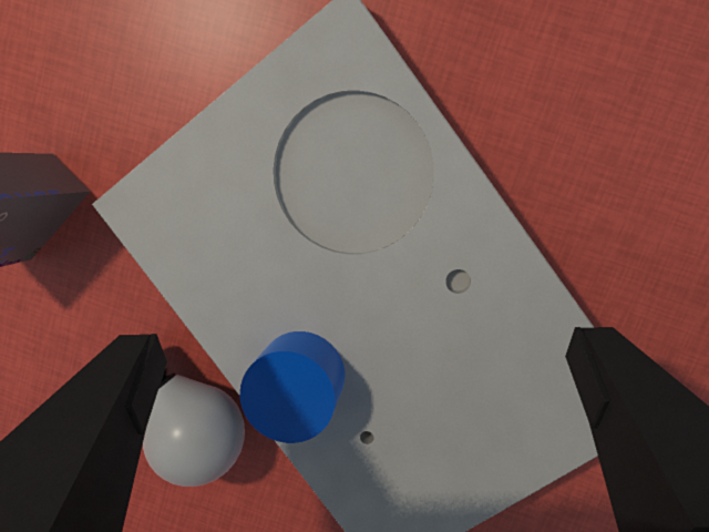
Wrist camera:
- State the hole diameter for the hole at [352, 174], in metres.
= 0.054
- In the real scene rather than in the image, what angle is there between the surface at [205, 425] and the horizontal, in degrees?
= 49
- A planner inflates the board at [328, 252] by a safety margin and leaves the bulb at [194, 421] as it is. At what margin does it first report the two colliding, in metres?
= 0.006
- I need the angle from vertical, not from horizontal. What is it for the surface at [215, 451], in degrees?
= 44
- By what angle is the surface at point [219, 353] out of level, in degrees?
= 0
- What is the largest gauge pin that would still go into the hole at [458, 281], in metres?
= 0.008
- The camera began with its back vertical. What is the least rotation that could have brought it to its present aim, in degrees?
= 77
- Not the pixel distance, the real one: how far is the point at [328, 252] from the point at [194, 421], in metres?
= 0.075
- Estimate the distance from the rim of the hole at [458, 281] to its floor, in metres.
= 0.005
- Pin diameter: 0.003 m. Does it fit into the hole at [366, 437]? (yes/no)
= Yes
